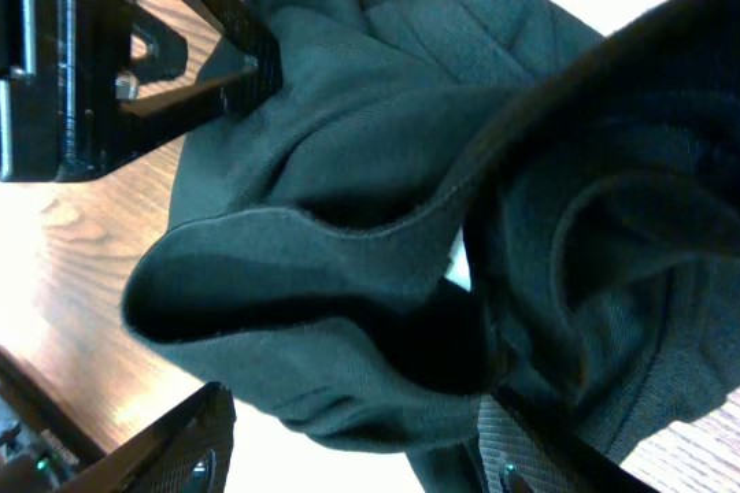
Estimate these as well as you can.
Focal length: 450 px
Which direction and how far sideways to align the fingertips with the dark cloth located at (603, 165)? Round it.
right 3 in
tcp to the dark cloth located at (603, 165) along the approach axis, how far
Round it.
2 in
